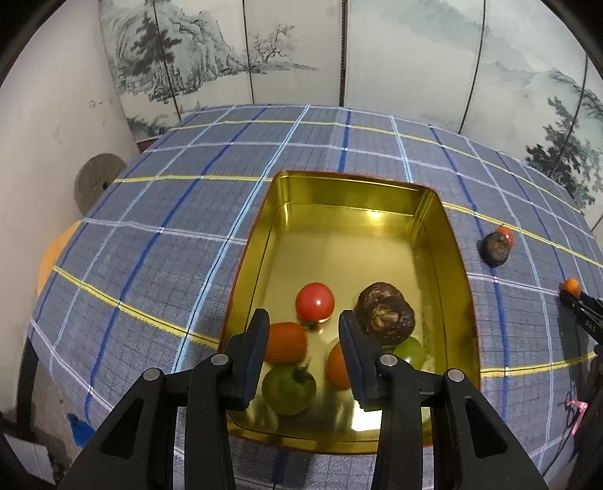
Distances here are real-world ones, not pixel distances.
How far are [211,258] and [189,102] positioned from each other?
1.27 metres

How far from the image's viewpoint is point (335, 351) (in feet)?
0.49

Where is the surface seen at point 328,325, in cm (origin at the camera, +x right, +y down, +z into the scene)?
(2.2, 5.8, 18.5)

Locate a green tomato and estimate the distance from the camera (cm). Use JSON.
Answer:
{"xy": [288, 390], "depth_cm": 12.7}

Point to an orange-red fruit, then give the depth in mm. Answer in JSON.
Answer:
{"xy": [284, 342], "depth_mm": 147}

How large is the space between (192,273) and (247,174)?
16.8cm

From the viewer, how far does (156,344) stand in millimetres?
173

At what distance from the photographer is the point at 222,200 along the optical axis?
0.925 feet

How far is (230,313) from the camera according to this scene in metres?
0.14

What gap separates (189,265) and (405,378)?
8.82 inches

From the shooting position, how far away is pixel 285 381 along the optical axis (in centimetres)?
12.9

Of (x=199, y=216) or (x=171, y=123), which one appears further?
(x=171, y=123)

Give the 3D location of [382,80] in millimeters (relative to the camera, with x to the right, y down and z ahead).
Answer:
(291, -628, 622)

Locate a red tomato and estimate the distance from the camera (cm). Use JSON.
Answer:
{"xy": [315, 302], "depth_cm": 17.0}

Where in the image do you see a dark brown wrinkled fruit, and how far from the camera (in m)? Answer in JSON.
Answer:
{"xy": [384, 314], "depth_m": 0.144}

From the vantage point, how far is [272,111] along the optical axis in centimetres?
47.6

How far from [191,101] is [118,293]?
125.6cm

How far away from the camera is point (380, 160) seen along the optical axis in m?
0.33

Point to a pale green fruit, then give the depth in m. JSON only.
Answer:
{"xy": [408, 350], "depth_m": 0.139}

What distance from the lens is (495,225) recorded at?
9.89 inches

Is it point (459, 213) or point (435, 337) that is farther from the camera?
point (459, 213)

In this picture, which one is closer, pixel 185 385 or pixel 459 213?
pixel 185 385

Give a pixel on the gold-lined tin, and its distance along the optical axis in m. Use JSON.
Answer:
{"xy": [377, 196], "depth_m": 0.240}
